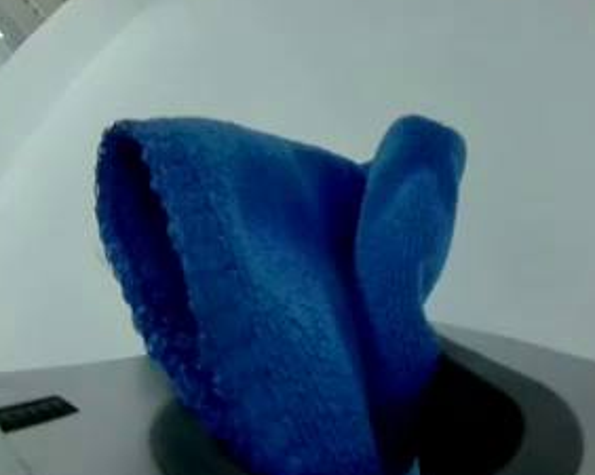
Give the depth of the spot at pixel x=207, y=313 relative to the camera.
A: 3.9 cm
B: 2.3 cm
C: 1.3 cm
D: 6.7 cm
D
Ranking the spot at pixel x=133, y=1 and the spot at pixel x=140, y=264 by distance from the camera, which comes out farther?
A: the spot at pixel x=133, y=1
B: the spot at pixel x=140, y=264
A
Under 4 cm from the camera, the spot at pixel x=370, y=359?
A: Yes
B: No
B
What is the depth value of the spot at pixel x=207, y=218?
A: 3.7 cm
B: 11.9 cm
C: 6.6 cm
C
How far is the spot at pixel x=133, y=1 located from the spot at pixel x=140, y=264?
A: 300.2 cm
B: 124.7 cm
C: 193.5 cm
C
